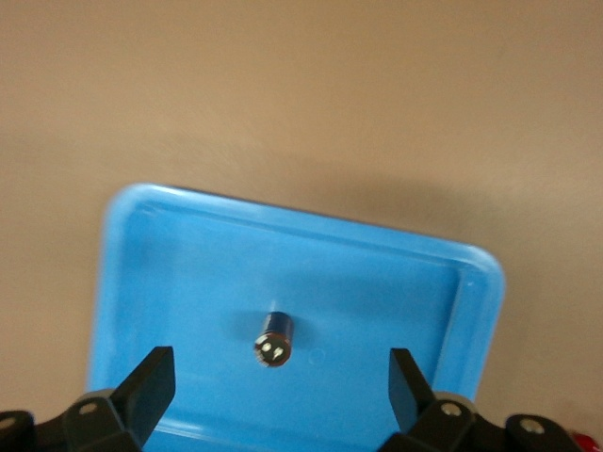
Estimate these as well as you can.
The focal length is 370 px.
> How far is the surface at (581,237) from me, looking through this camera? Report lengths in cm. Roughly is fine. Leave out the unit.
32
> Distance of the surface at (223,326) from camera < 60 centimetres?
yes
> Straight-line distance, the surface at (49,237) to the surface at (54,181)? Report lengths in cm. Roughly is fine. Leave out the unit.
5
